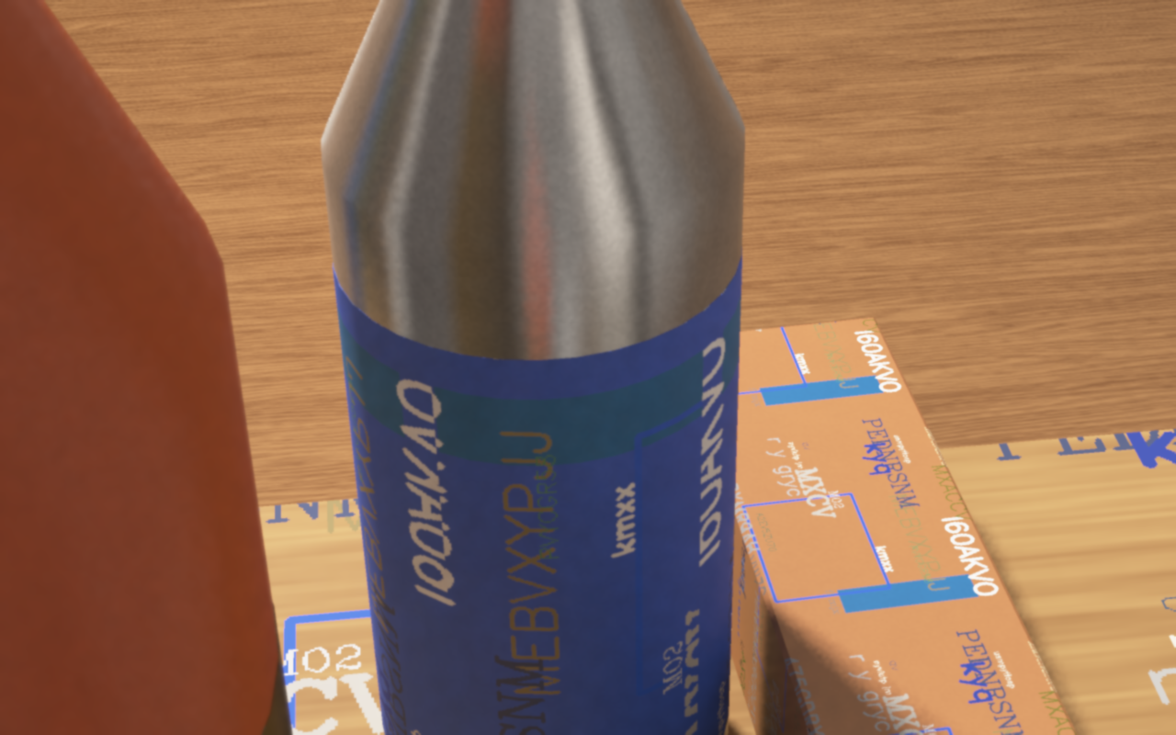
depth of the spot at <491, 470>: 29.3 centimeters
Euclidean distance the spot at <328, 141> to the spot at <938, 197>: 166.5 centimeters
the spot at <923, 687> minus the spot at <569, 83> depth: 6.5 centimeters
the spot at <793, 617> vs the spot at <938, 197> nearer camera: the spot at <793, 617>
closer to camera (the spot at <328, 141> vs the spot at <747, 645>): the spot at <328, 141>
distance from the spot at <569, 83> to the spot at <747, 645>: 13.9 centimeters
